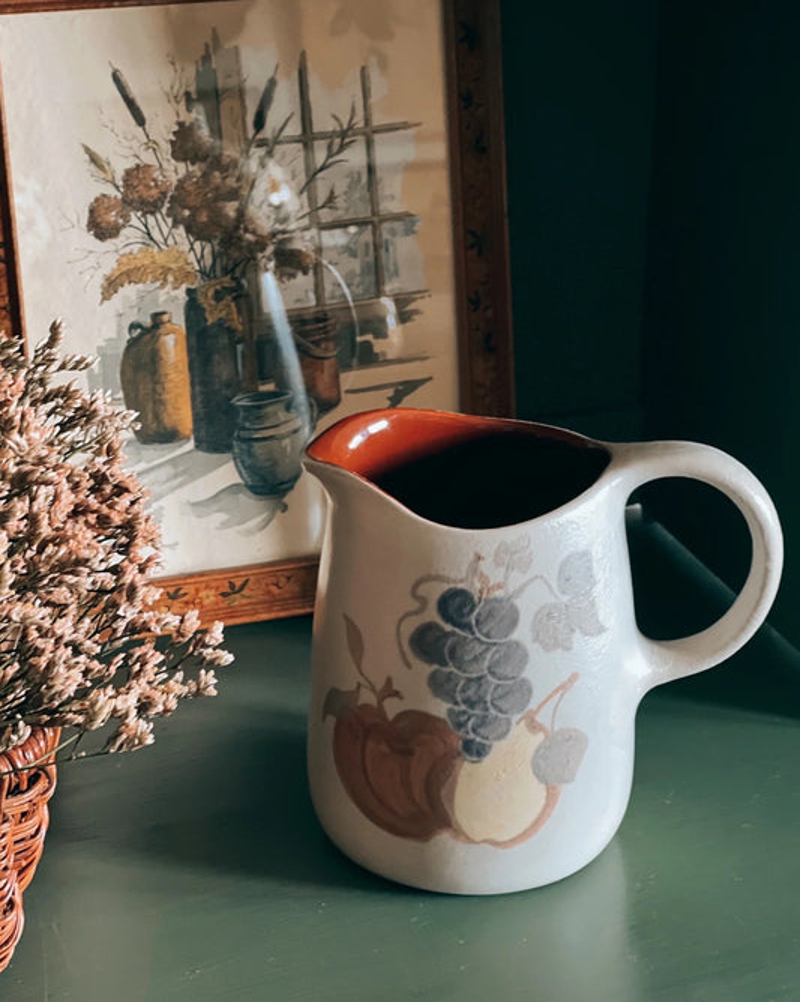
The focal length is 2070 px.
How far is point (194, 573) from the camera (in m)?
0.973
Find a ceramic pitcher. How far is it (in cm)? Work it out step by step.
Position in the image: (491, 643)
Edge pixels: (424, 887), (550, 431)
Span in the image = √((550 - 424)² + (887 - 431)²) = 473 px
Physical span ≈ 17.5 cm
Depth = focal length · physical span / span in the image = 2070 · 17.5 / 473 = 76.6 cm
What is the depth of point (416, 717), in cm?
75.8
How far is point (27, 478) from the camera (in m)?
0.677
